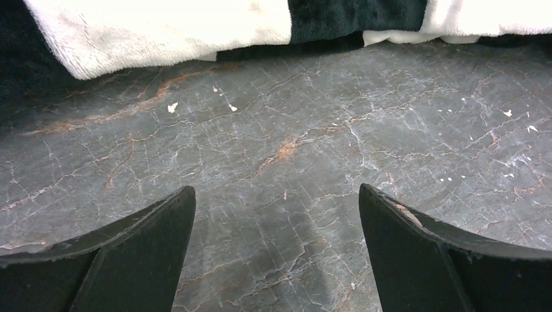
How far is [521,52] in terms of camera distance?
0.330 metres

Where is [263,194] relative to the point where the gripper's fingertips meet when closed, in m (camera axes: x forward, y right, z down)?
(0.047, -0.010, 0.007)

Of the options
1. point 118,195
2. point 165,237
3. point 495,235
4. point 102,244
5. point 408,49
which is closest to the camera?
point 102,244

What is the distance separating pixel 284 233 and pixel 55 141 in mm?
171

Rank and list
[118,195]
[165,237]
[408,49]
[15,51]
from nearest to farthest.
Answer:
[165,237]
[15,51]
[118,195]
[408,49]

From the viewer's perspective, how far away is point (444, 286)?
0.073m

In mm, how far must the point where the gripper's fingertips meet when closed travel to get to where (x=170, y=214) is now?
55

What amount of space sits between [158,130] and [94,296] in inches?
6.20

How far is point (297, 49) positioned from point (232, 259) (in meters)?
0.203

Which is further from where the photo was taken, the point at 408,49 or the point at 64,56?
the point at 408,49

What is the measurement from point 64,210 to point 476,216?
0.285 meters

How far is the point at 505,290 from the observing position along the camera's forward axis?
54 millimetres

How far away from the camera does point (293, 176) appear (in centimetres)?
20.6

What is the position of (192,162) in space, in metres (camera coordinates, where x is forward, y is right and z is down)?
(0.200, -0.063, 0.004)

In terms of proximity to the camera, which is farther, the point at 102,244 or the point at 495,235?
the point at 495,235

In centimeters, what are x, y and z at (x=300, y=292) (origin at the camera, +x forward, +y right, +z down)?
(16.8, 1.2, 8.1)

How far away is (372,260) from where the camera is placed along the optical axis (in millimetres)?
129

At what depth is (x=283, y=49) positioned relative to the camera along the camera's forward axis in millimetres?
273

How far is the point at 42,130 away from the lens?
19.6cm

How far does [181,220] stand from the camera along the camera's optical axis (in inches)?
5.00

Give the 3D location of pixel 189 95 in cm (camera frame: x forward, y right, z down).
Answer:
(23.0, -7.4, -5.1)

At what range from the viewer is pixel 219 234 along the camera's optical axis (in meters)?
0.178

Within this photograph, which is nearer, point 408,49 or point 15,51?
point 15,51

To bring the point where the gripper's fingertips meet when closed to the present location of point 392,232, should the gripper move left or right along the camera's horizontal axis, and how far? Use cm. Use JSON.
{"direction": "right", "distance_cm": 4.4}

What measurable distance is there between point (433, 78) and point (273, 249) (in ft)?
0.776

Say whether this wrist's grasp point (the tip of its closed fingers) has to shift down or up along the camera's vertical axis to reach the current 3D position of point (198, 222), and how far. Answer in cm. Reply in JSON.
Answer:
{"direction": "down", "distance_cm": 2.4}

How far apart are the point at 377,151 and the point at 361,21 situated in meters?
0.113
